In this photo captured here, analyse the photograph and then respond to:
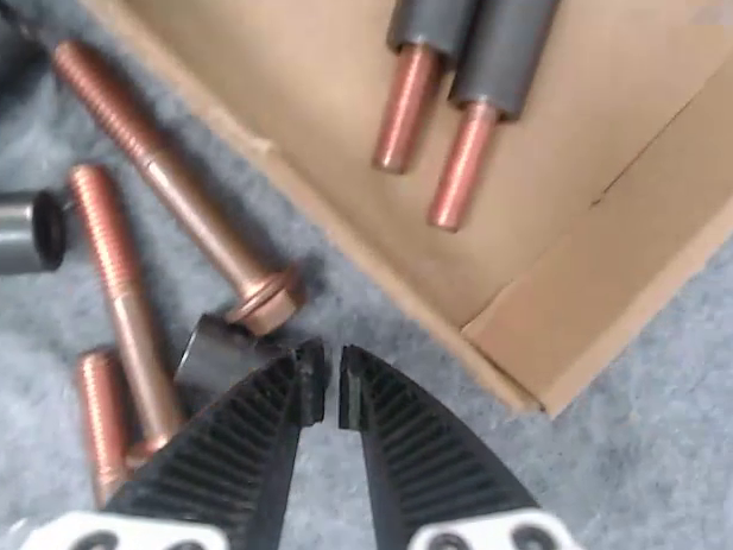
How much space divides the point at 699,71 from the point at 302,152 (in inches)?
4.57

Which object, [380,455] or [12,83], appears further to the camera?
[12,83]

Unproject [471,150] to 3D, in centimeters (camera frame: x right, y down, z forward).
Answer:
(2.6, -3.1, 13.1)

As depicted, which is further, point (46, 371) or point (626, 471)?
point (626, 471)

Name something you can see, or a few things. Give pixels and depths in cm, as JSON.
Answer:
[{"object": "short sleeve", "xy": [214, 349], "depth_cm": 12.6}]

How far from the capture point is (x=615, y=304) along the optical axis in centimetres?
11.7

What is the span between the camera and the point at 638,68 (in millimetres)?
148

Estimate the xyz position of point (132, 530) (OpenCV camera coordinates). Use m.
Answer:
(-0.031, 0.034, 0.073)

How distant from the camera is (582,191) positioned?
151mm

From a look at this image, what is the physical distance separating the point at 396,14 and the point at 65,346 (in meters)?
0.111

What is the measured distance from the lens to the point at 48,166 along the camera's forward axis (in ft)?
0.411

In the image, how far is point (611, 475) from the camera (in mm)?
169

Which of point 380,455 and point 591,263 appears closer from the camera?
point 380,455

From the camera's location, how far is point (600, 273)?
12.8cm

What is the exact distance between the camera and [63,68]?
118 millimetres

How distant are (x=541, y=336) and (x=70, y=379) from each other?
0.114 meters

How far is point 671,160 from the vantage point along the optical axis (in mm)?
139

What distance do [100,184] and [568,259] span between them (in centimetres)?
11.7
